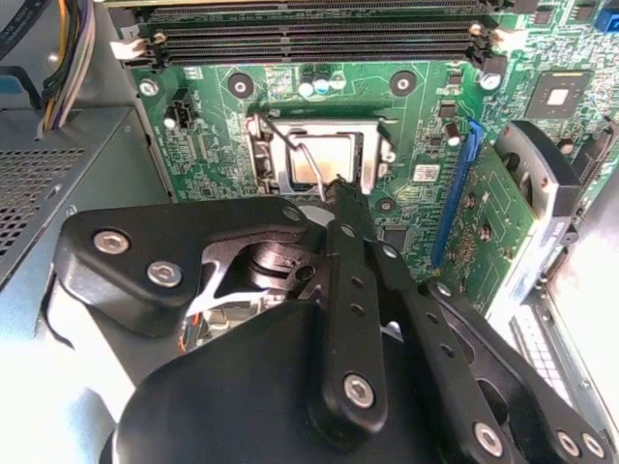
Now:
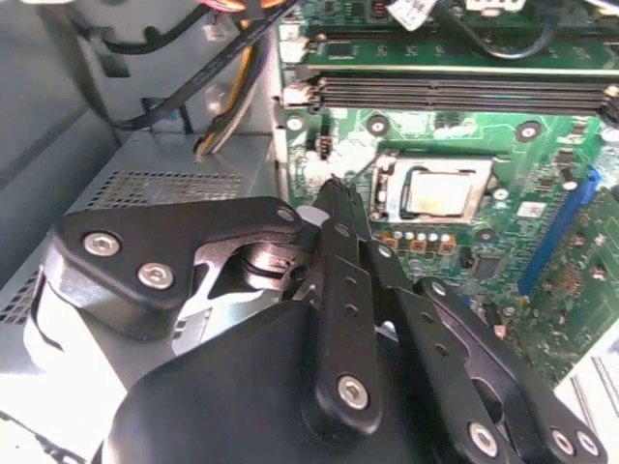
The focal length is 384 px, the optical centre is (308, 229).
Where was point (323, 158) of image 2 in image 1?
[184, 126]
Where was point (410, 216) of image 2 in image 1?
[303, 187]
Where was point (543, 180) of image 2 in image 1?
[431, 138]
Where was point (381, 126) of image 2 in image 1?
[244, 85]
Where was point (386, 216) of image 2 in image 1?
[277, 188]
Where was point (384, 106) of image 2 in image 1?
[237, 61]
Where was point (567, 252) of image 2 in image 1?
[463, 216]
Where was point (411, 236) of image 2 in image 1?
hidden
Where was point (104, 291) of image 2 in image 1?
moved
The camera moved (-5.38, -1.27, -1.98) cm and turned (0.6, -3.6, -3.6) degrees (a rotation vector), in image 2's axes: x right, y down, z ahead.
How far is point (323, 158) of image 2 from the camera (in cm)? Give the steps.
Same point in image 1: (184, 126)
Lens distortion: small
With the camera's turn undone = (184, 126) rotated by (-0.6, 3.6, 3.6) degrees = (217, 125)
Parallax in x = 217 - 323 = -106 px
Pixels from centre = 217 - 308 = -91 px
Depth = (focal length · move right - pixels from centre · move ahead) / parallax = (384 · (-5.38) - (-91) · (-1.98)) / (-106) = (-2065.92 - 180.18) / (-106) = -2246.1 / (-106) = 21.2 cm
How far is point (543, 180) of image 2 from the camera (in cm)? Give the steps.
Same point in image 1: (431, 138)
Lens distortion: small
With the camera's turn undone = (431, 138) rotated by (-0.6, 3.6, 3.6) degrees = (463, 149)
Parallax in x = 463 - 543 = -80 px
Pixels from centre = 463 - 308 = 155 px
Depth = (focal length · move right - pixels from centre · move ahead) / parallax = (384 · (-5.38) - 155 · (-1.98)) / (-80) = (-2065.92 - (-306.9)) / (-80) = -1759.02 / (-80) = 22.0 cm
